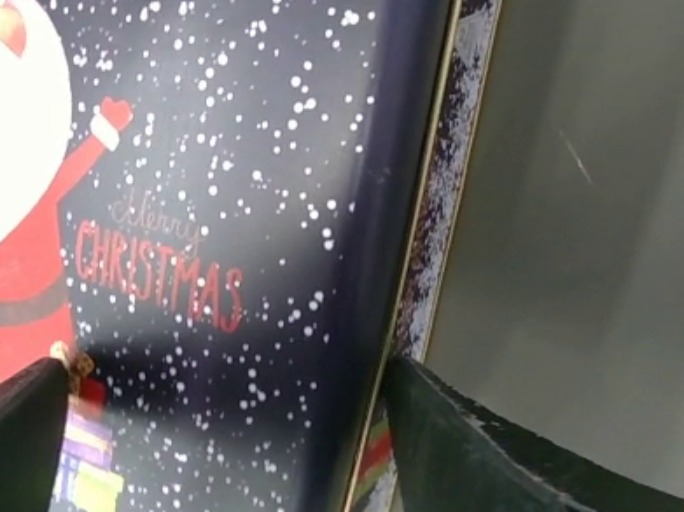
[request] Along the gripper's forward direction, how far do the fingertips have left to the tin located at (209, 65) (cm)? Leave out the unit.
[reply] 2.1
